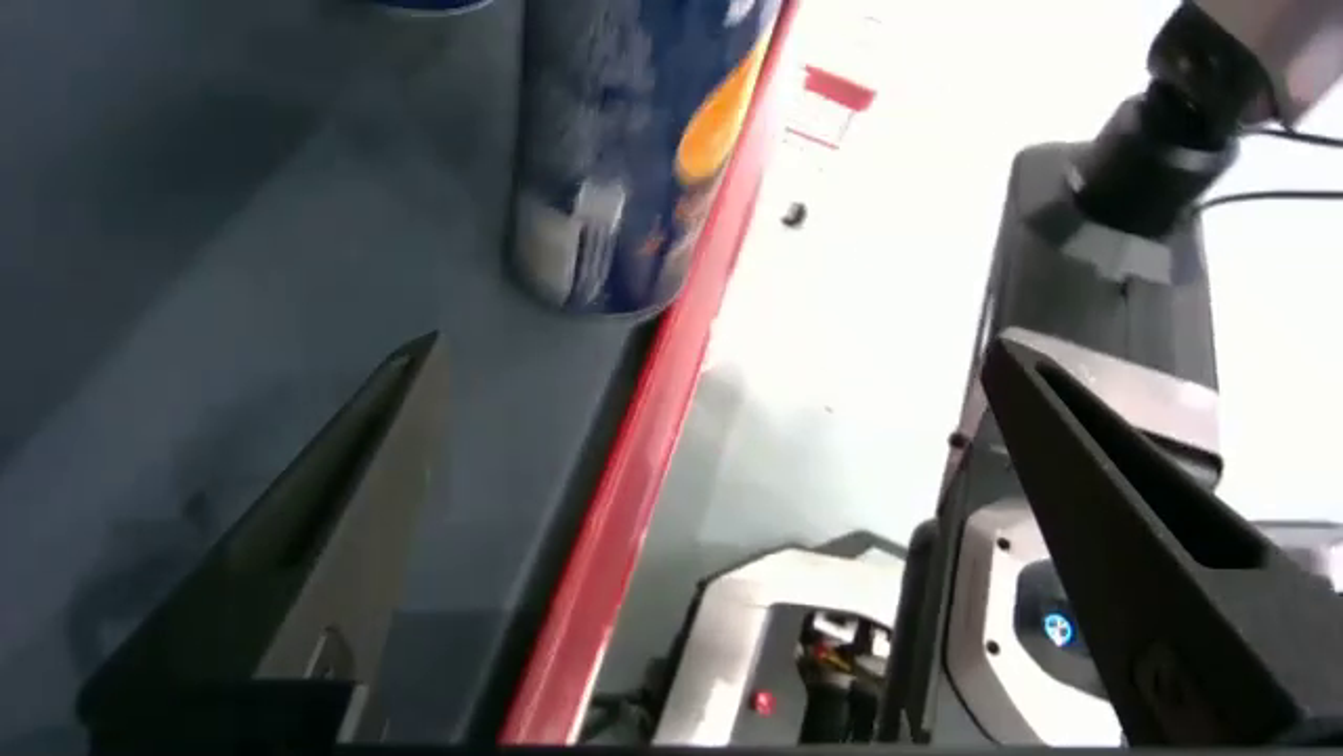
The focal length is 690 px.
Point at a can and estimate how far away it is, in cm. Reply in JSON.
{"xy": [641, 66], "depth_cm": 15.7}
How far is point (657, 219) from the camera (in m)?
0.202
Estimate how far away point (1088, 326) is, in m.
0.466
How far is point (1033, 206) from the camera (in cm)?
51.5
